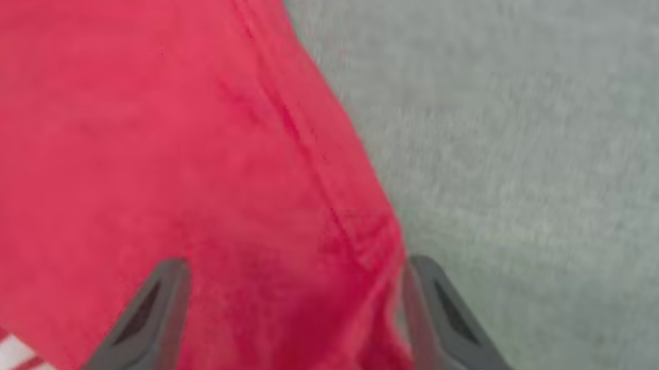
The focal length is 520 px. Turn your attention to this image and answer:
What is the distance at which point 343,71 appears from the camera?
178 millimetres

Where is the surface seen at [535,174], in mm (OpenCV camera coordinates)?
(64, -3, 169)

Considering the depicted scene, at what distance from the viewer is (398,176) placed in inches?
6.72

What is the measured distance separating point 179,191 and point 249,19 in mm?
63

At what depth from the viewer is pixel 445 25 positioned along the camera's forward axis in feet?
0.594

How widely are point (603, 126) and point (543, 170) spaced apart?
2.4cm

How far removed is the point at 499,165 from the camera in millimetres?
170

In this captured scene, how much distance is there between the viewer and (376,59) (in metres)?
0.179

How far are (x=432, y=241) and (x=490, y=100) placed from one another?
0.050 metres

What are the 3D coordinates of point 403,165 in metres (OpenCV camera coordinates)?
(0.024, -0.006, 0.171)

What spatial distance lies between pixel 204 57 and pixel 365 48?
0.180 ft

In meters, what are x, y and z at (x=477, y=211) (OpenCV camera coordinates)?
(0.045, 0.008, 0.168)

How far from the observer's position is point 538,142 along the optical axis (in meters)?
0.171

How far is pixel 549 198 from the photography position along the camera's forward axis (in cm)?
16.8

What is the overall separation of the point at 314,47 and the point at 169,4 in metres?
0.053

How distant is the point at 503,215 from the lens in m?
0.167

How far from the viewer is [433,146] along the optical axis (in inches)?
6.77
